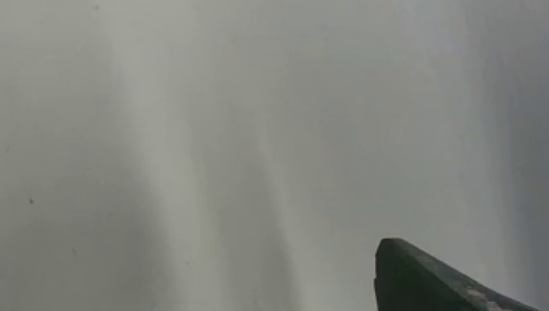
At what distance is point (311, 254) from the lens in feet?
0.75

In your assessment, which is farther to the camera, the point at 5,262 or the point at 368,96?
the point at 368,96

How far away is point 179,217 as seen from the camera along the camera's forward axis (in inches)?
8.36

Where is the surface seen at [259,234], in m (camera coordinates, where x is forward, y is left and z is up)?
(0.222, 0.006, -0.027)

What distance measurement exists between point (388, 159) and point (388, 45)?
0.05 m

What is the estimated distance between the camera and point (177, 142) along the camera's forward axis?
22.0 centimetres

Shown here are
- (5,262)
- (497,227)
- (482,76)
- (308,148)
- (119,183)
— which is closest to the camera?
(5,262)

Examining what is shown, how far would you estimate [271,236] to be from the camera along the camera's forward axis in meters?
0.22

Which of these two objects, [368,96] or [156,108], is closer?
[156,108]

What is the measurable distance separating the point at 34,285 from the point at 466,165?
0.549 feet

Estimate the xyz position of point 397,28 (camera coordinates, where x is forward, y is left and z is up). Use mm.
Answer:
(274, -48, 50)

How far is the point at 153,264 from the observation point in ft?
0.67

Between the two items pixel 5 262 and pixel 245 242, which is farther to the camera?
pixel 245 242

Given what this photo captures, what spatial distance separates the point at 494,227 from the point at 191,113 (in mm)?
124

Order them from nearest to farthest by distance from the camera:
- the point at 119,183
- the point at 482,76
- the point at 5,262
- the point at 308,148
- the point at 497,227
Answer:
the point at 5,262 → the point at 119,183 → the point at 308,148 → the point at 497,227 → the point at 482,76

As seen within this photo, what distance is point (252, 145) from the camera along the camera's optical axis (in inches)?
9.10

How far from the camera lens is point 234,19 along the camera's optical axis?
243 mm

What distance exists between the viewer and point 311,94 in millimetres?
247

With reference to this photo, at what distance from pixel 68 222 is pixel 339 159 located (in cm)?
9.9

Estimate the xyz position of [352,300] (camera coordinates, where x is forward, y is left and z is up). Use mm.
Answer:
(230, -26, -49)

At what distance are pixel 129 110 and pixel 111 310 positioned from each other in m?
0.07

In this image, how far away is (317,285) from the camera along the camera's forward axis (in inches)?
8.89

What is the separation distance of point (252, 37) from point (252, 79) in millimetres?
17
